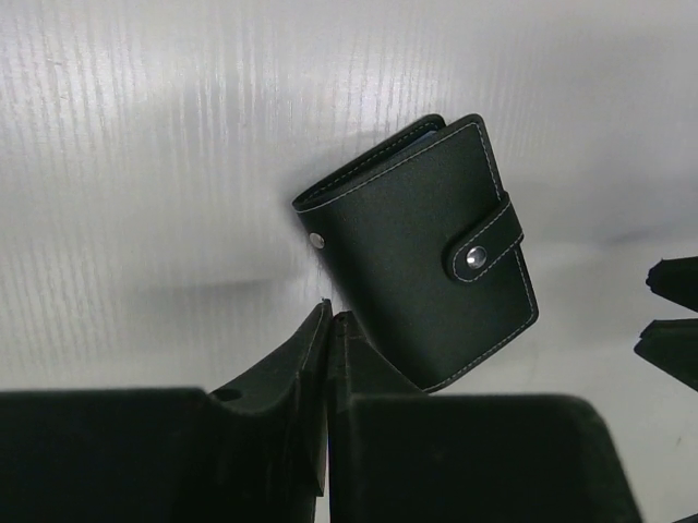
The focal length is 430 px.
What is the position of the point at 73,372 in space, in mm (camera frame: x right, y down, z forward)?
(-102, 39, 155)

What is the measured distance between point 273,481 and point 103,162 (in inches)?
4.99

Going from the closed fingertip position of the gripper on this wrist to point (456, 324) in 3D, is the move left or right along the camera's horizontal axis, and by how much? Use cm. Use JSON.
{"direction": "right", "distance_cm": 5.1}

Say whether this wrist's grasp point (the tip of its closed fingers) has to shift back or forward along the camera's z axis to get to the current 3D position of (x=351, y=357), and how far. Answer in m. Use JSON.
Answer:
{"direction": "back", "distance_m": 0.052}

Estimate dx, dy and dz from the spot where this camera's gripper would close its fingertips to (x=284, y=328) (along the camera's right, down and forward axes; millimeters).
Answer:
(-22, 7, 29)

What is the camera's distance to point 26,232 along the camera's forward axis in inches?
5.43

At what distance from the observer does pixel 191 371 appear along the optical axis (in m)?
0.17

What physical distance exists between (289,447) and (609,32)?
8.84 inches

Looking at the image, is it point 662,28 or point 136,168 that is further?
point 662,28

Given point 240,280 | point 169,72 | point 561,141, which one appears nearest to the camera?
point 169,72

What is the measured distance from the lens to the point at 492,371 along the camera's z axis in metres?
0.23

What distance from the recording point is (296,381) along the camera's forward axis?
8.4cm

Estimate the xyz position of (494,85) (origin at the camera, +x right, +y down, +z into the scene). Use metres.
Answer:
(0.060, -0.077, 0.179)

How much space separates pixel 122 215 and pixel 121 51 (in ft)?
0.17

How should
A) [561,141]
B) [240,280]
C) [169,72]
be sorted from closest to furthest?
[169,72], [240,280], [561,141]

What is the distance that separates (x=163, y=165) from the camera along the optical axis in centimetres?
14.6

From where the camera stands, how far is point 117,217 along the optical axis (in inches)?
5.73

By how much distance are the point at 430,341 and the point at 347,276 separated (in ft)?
0.16

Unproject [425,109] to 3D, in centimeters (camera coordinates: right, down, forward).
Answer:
(3.0, -6.4, 17.2)

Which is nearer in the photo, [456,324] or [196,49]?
[196,49]

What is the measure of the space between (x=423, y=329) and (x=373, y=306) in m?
0.03

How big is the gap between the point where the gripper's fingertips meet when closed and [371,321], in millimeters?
30

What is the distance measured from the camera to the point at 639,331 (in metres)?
0.26

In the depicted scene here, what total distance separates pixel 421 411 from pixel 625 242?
24.8 centimetres

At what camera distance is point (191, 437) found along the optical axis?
3.2cm

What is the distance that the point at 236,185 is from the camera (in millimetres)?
156

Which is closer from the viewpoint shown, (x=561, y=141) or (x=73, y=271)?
(x=73, y=271)
